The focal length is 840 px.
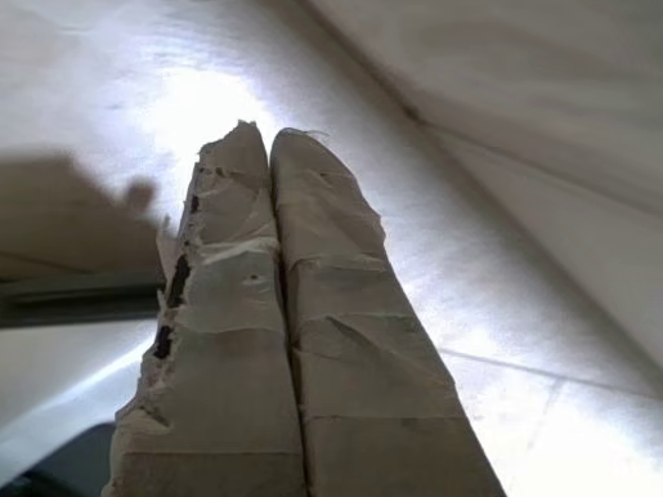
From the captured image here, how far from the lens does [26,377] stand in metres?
0.451

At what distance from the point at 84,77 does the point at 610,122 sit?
0.418 m

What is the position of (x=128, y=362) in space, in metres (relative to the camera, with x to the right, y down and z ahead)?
(-0.115, 0.064, 0.463)

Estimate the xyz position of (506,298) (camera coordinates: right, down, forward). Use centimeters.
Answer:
(16.6, 4.7, 85.2)

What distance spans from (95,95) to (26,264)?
152mm

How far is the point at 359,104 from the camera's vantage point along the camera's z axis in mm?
722

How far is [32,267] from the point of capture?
2.187ft

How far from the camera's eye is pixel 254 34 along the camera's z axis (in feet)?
2.195

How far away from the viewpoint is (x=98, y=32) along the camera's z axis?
624 mm

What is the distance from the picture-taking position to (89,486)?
48.1 centimetres

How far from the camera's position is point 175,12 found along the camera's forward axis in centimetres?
64.0

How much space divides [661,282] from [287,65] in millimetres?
320

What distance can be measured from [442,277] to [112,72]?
0.364 metres

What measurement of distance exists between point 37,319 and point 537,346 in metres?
0.571

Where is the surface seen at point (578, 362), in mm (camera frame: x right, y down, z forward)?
(248, 116, 914)

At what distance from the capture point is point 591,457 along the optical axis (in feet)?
3.185

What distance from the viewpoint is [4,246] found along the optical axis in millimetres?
652

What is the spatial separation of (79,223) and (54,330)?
23.5 centimetres
